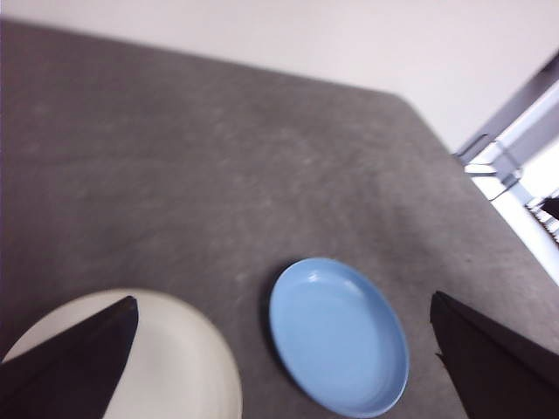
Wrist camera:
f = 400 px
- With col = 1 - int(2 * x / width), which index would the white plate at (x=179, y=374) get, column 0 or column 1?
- column 1
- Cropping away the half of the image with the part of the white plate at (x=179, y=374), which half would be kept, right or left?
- right
